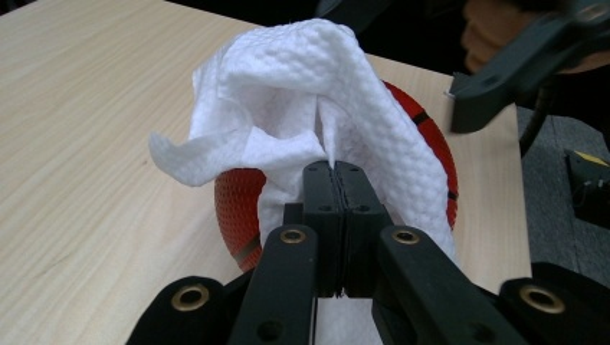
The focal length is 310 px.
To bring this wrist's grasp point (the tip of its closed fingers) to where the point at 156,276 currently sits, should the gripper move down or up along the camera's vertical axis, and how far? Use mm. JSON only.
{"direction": "down", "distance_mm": 59}

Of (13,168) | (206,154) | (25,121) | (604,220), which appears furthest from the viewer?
(604,220)

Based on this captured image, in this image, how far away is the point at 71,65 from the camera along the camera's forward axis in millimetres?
328

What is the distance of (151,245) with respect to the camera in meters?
0.211

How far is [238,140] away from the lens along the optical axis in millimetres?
113

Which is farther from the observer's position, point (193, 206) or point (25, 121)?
point (25, 121)

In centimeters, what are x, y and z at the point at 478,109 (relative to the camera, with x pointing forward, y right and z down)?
(10.0, 5.6, -2.0)

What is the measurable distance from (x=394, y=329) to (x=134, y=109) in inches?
11.87

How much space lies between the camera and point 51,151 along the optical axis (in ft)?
0.835

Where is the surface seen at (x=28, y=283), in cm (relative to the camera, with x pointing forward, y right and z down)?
(19.0, -17.0, 6.8)

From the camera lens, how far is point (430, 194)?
0.094m

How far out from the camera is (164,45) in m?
0.362

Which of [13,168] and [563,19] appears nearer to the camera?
[563,19]

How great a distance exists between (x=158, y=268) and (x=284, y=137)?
140 mm

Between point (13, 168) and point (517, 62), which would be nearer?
point (517, 62)

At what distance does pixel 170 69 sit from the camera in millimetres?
334

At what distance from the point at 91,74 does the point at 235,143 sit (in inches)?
11.84

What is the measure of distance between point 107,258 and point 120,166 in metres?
0.080

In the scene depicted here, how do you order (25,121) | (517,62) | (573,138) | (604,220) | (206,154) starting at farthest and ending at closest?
(573,138) → (604,220) → (25,121) → (206,154) → (517,62)

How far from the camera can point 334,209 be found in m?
0.080

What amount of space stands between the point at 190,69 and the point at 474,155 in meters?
0.299

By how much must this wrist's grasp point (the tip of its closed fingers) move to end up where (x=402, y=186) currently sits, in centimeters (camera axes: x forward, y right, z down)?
(-1.8, 2.0, -0.3)

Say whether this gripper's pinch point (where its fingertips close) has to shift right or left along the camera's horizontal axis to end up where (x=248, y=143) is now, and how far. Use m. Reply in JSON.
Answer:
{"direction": "left", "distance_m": 0.030}

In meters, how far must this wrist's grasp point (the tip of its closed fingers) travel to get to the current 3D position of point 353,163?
0.016

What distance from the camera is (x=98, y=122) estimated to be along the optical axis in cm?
27.8

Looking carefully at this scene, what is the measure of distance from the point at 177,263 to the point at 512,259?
0.235 metres

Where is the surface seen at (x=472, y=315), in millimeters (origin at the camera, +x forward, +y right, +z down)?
(48, 26, 22)
